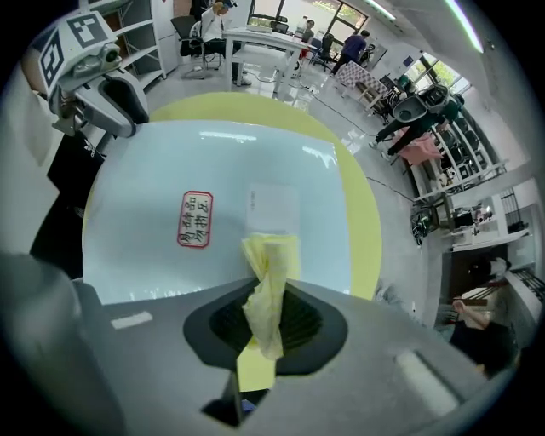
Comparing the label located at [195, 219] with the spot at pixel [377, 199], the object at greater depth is the spot at pixel [377, 199].
